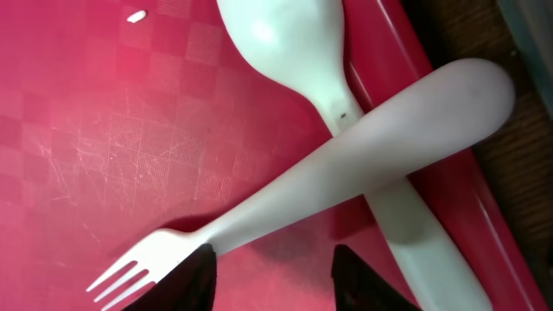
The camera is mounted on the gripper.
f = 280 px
Prompt: Please check if the fingers are aligned to the white plastic spoon at (302, 43) within 2.7 cm. Return JSON.
Response: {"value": false}

Prompt: Please check if the fingers are aligned to the white plastic fork at (346, 168) within 2 cm. Return JSON.
Response: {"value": false}

Prompt: How far ahead of the fingertips is the white plastic spoon at (302, 43), measured along the gripper's pointing direction in centimetres? Return JSON.
Response: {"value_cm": 2.0}

Prompt: Estimate the distance from the camera to the white plastic fork at (346, 168). (Unit: centimetres) Return JSON.
Response: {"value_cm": 8.5}

